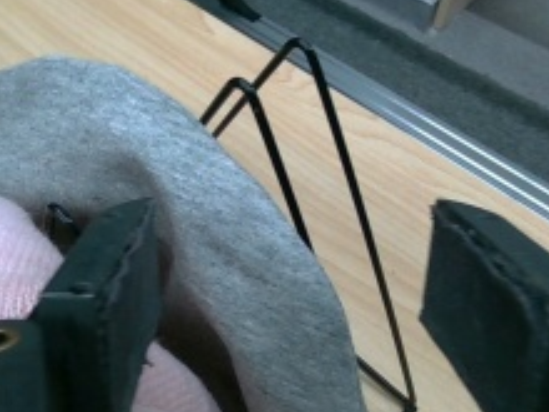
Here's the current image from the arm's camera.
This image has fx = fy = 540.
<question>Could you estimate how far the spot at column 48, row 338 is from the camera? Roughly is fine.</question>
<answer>Looks like 7 centimetres.</answer>
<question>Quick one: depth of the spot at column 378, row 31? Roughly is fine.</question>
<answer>Roughly 139 centimetres.</answer>
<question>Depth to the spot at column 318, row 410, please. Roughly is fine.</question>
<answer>The camera is 13 centimetres from the spot at column 318, row 410.</answer>
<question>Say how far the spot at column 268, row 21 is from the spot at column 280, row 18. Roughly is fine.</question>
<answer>Looks like 3 centimetres.</answer>
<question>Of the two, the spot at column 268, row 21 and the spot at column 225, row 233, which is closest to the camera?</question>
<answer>Looks like the spot at column 225, row 233.</answer>
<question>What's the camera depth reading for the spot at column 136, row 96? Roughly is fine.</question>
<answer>Looks like 14 centimetres.</answer>
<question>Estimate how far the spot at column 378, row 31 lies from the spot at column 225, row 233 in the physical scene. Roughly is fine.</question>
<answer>The distance is about 137 centimetres.</answer>
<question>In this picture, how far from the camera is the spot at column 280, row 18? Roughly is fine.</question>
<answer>The depth is 141 centimetres.</answer>
